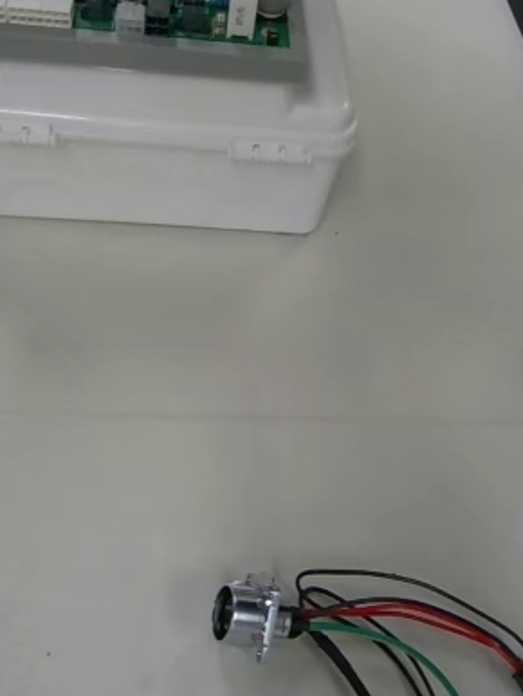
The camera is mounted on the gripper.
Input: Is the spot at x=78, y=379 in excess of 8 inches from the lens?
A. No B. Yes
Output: B
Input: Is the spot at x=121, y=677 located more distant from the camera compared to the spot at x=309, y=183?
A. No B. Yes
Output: A
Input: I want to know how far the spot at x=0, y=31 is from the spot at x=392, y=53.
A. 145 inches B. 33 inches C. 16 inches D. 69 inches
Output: C
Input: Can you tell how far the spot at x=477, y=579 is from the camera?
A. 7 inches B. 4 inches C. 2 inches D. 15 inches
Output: D
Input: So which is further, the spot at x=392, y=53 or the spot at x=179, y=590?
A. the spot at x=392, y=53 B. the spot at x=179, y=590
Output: A
